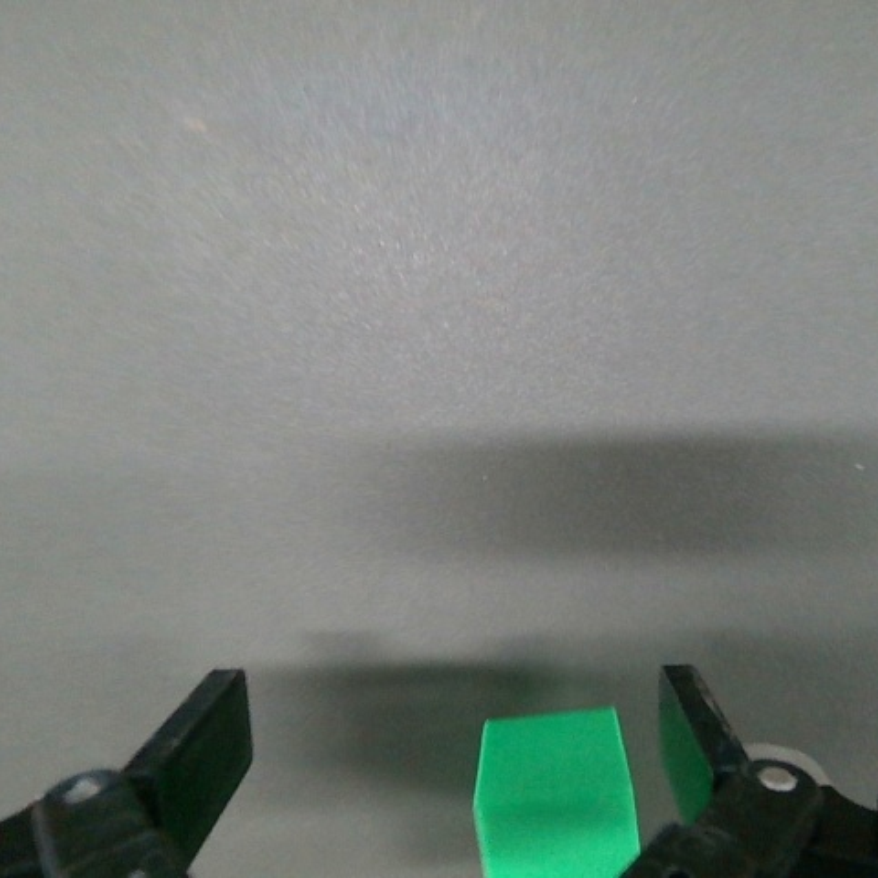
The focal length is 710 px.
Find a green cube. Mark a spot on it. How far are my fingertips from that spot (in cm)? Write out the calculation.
Where the fingertips would meet: pixel (456, 714), depth ≈ 16.4 cm
Green cube: pixel (553, 791), depth ≈ 15.3 cm
Forward = object depth − fingertip depth = 15.3 − 16.4 = -1.1 cm
Right of the fingertips ≈ 2.2 cm
Down from the fingertips ≈ 1.2 cm
Distance = √(forward² + right² + down²) = √((-1.1)² + 2.2² + 1.2²) = 2.7 cm
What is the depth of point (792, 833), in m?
0.09
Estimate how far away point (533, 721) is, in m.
0.18
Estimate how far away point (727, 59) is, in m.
0.16
